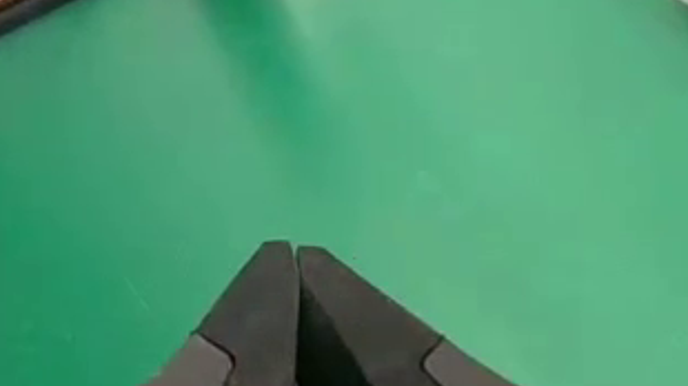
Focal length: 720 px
Prompt: please estimate depth for the point at 509,327
In centimetres, please. Digits only.
Response: 26.8

Prompt: Tell me the distance between the camera and the point at 658,209. In centimetres, please. Digits only.
Response: 28.7

Prompt: What's the distance from my viewpoint to the point at 254,358? In centimetres, please. Digits only.
Response: 7.0

Prompt: From the camera's point of view, is the point at 327,202 more than 70 cm away?
Response: Nope

Prompt: Compute the depth of the point at 145,74 in camera coordinates. In centimetres, please. Digits only.
Response: 51.4

Prompt: Which is closer: the point at 622,329, the point at 342,220?
Response: point at 622,329

